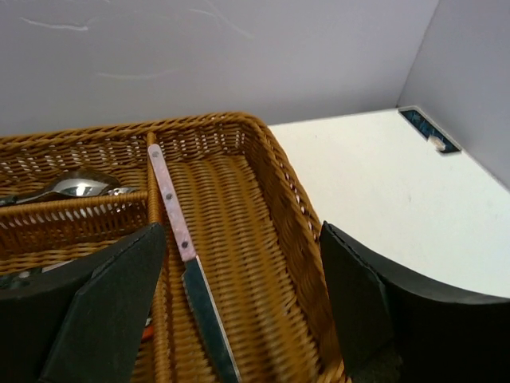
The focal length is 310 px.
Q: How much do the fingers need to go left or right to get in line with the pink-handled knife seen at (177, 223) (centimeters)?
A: Approximately 5.9 centimeters to the left.
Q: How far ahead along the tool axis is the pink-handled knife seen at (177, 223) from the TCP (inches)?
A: I'd say 2.5 inches.
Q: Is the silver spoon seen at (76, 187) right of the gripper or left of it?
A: Easy: left.
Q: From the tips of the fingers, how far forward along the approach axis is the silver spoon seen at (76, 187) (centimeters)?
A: Approx. 13.0 centimeters.
